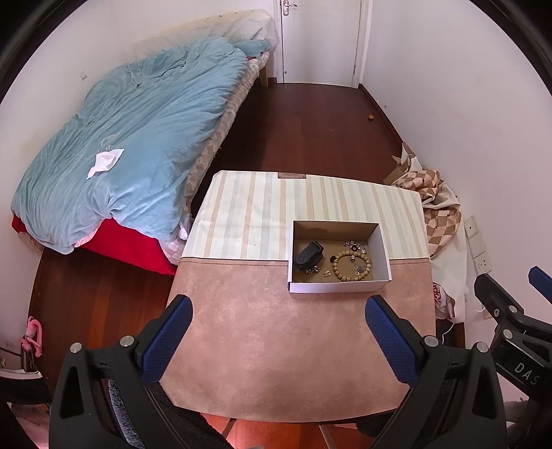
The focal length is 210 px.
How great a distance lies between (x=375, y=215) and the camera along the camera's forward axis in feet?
1.582

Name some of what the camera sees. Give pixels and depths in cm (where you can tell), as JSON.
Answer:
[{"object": "table", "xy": [276, 345], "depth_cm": 34.8}, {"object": "wooden bead bracelet", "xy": [351, 266]}, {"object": "crumpled checked cloth", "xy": [438, 204], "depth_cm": 71.5}, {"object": "blue duvet", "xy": [131, 145], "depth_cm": 41.8}, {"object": "shallow open cardboard box", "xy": [340, 287], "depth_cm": 35.3}]

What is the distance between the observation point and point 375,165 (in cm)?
122.0

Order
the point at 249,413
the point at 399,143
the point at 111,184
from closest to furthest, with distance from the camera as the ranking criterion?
the point at 249,413 → the point at 111,184 → the point at 399,143

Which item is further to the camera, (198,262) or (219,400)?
(198,262)

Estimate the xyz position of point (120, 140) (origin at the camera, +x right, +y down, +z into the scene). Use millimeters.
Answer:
(-526, -317, 514)

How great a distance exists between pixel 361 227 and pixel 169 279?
85.5cm

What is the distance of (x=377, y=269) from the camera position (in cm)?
38.1

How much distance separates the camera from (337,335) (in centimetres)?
35.1

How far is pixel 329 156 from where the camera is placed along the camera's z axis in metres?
1.256

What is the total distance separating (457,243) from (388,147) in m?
0.942

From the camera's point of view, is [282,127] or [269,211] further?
[282,127]

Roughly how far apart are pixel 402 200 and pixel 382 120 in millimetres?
1482

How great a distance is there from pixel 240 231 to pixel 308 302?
0.700 ft

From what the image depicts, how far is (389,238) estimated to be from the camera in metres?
0.449

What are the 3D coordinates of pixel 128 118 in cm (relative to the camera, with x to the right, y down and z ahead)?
(-63.2, -49.3, 63.1)

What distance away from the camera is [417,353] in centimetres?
5.8

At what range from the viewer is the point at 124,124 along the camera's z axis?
23.59 inches
